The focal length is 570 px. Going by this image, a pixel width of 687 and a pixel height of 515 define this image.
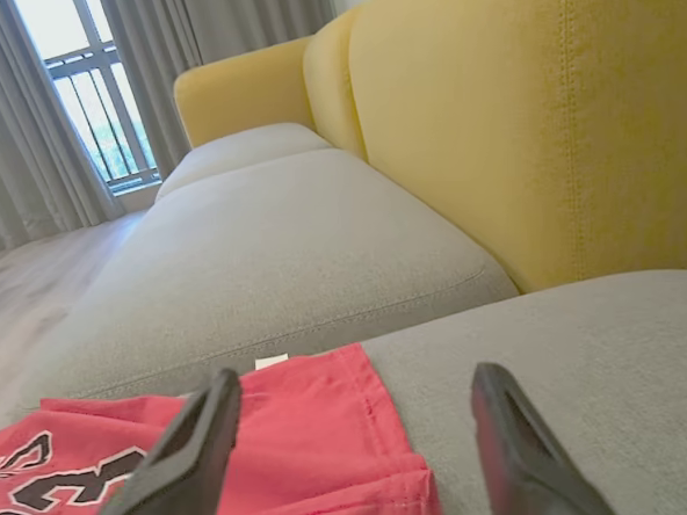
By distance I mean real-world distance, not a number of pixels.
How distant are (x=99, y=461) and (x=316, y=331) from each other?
279 mm

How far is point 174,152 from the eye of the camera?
11.664 ft

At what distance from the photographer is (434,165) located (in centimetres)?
88.8

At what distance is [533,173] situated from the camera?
565 millimetres

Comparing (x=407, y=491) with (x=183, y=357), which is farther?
(x=183, y=357)

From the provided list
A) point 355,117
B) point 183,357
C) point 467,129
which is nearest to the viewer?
point 183,357

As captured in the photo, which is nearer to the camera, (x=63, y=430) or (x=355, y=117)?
(x=63, y=430)

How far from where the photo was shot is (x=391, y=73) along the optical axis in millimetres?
1078

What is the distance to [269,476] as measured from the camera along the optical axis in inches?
9.92

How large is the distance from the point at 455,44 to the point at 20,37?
11.065 feet

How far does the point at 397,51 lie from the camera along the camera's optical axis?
994 millimetres

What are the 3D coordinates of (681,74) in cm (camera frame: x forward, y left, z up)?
(49.6, -28.3, 15.2)

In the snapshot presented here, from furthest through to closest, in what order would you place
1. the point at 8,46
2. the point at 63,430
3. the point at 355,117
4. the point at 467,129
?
the point at 8,46 → the point at 355,117 → the point at 467,129 → the point at 63,430

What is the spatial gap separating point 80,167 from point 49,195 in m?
0.258

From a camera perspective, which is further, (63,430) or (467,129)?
(467,129)

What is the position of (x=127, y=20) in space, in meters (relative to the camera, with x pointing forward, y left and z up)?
(3.358, 1.197, 1.301)

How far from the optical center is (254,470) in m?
0.256

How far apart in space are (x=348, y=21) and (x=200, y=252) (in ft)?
3.337

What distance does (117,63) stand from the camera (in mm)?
3516

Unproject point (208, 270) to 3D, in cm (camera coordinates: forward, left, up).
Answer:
(69.9, 16.4, -1.7)

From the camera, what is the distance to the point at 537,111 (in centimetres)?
53.9

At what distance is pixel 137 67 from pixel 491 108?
3229 millimetres

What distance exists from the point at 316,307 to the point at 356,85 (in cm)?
105.0
